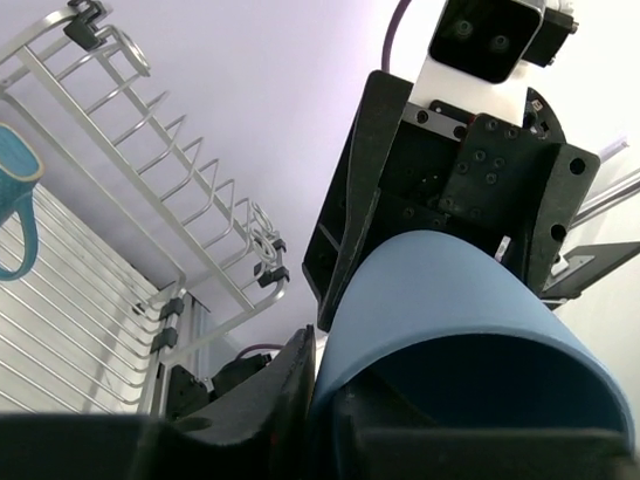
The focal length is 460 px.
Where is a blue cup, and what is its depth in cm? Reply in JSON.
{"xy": [6, 166], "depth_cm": 33.4}
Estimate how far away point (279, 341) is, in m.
0.935
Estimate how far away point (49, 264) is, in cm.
53.8
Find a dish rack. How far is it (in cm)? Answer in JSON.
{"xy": [81, 336], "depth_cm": 52.7}
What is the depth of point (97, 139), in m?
0.374
